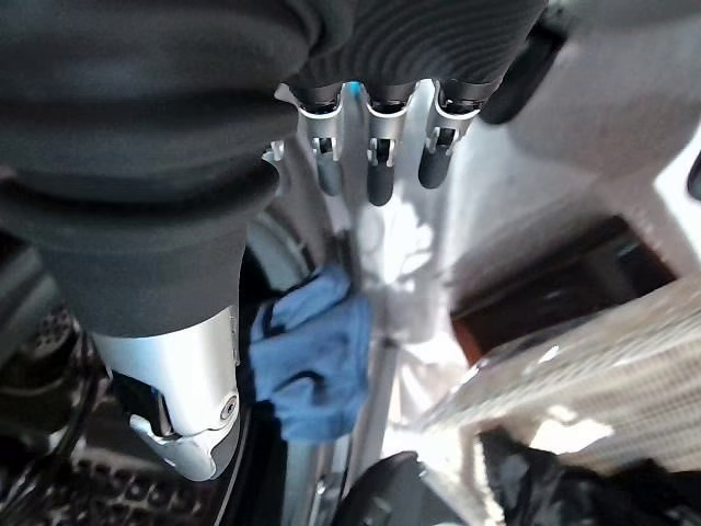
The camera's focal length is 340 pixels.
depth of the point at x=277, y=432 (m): 0.32
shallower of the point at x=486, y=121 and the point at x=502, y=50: point at x=502, y=50
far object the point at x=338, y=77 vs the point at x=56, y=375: point at x=56, y=375
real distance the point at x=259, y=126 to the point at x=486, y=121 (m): 0.58
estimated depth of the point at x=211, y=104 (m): 0.05
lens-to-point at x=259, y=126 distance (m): 0.05
